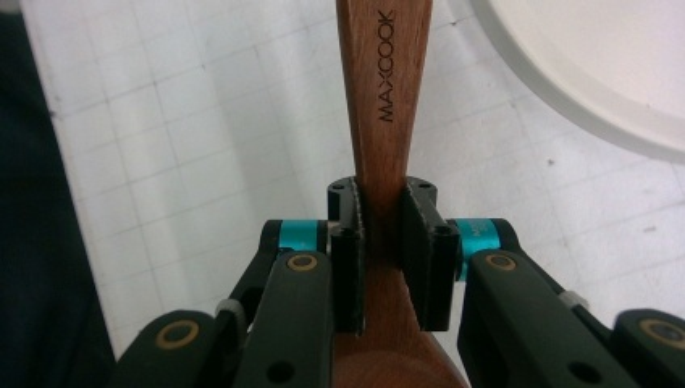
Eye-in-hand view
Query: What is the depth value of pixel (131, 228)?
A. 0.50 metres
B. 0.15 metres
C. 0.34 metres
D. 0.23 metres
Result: B
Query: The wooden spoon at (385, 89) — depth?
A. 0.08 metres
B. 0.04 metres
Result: A
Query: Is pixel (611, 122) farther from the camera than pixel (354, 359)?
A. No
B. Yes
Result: B
